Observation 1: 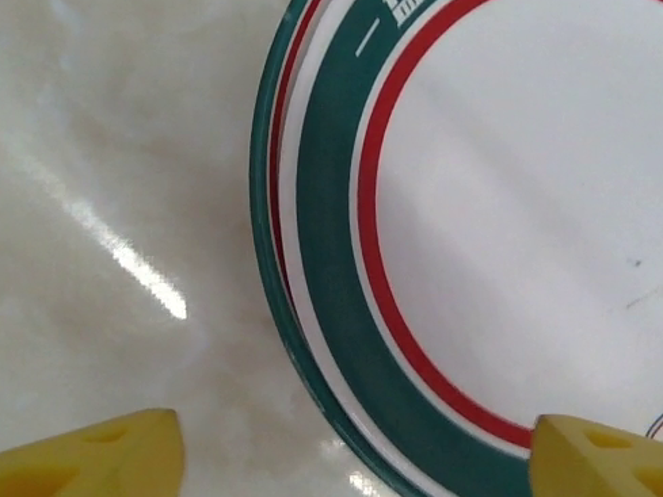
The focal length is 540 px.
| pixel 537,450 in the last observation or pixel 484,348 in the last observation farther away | Pixel 484,348 in the last observation. |
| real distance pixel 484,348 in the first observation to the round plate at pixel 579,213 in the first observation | 5.4 cm. |
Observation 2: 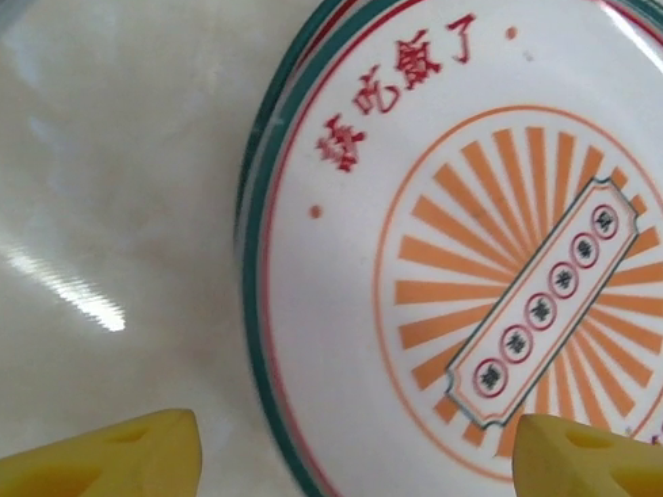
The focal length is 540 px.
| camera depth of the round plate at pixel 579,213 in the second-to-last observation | 16.8 cm. |
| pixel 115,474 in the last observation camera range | 7.0 cm. |
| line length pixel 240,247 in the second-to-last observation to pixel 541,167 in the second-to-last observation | 9.6 cm. |
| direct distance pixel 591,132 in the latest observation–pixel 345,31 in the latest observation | 8.7 cm. |
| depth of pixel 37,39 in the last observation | 14.6 cm. |
